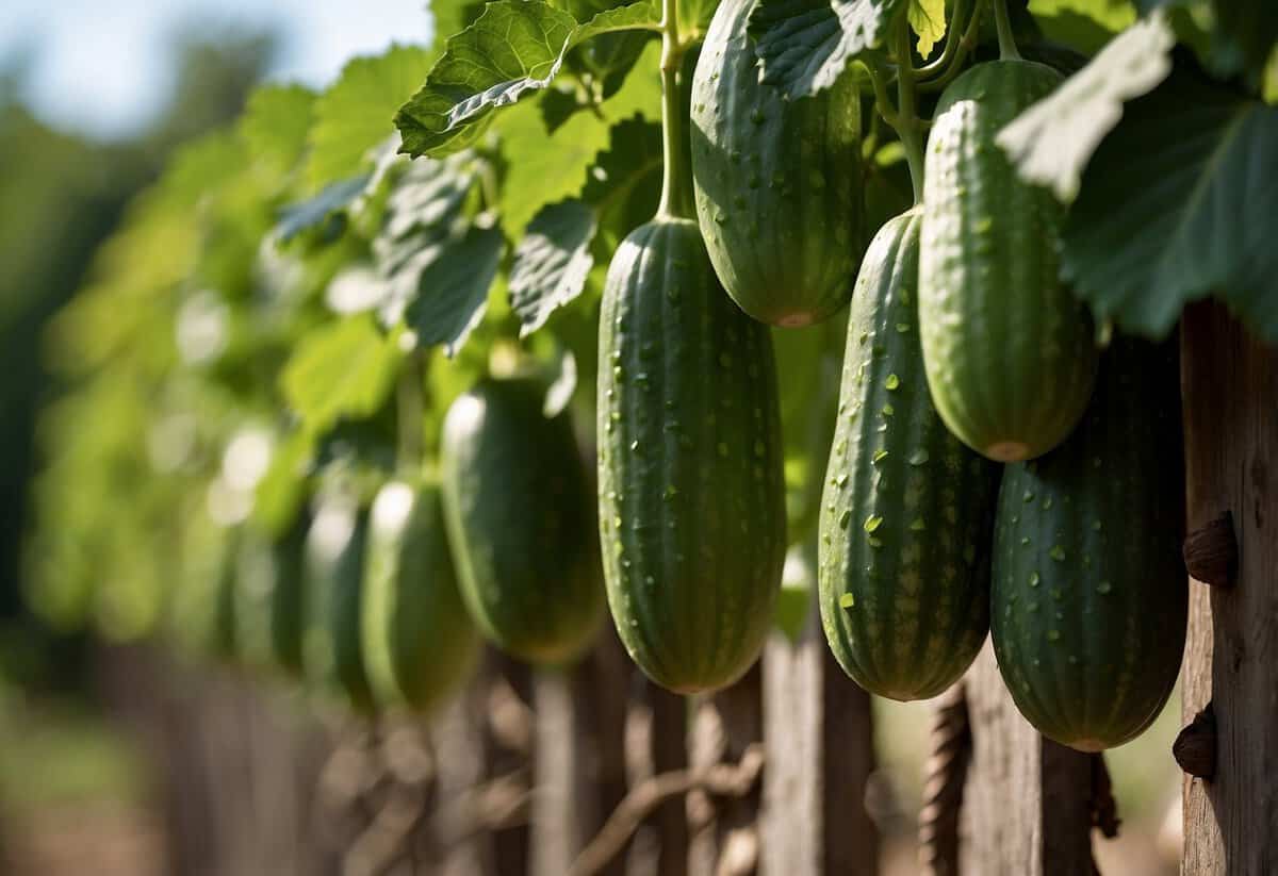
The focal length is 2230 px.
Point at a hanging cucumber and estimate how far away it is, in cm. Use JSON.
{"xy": [899, 499], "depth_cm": 62.8}
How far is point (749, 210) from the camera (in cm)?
64.4
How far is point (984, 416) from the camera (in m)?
0.586
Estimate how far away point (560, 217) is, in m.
0.768
